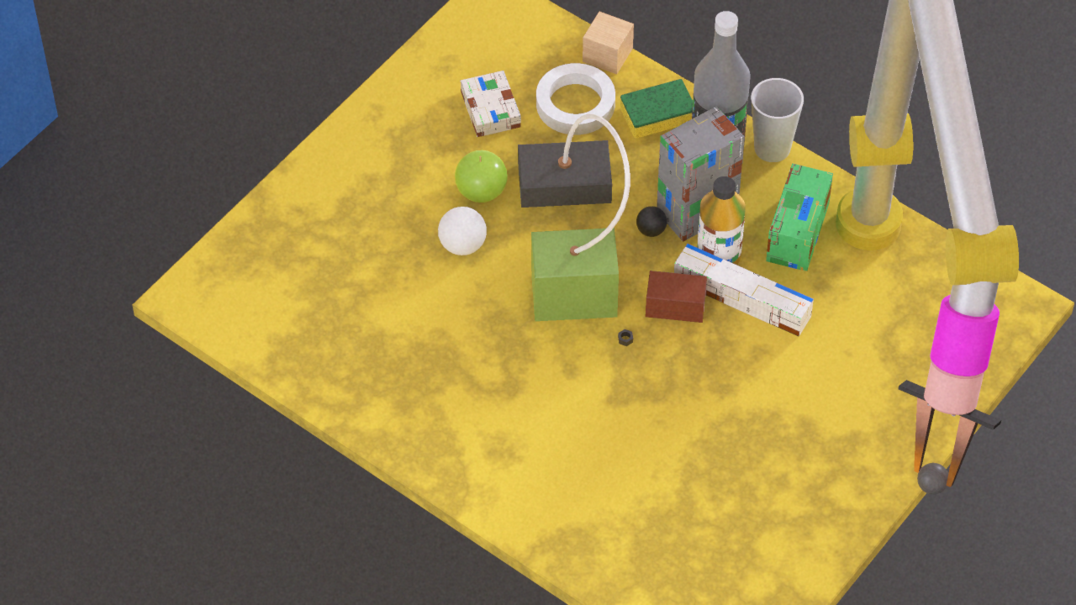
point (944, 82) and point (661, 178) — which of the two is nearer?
point (944, 82)

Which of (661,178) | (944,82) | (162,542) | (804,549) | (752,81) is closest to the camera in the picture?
(944,82)

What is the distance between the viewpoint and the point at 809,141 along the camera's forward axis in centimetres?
515.6

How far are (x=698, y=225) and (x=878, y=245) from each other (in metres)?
0.251

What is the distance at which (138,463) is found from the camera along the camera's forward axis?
476.7 centimetres

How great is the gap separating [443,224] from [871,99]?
61.7 centimetres

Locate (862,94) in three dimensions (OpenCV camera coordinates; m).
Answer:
(0.581, -0.373, 5.219)

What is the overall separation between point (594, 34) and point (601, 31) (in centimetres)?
1.1

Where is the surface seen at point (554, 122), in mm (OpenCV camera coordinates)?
(23, -257, 4145)

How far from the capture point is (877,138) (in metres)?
3.853

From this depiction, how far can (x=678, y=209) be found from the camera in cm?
400.0

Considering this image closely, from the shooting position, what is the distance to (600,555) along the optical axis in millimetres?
3749

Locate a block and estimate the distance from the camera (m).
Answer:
(676, 297), 3.929 m

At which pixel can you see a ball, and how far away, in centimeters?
[932,478], 362.4 centimeters

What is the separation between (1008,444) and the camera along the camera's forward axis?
4.784 meters

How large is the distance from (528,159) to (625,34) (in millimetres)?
262

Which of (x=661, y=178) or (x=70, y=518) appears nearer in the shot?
(x=661, y=178)

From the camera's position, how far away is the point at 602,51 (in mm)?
4193

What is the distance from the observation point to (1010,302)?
156.74 inches
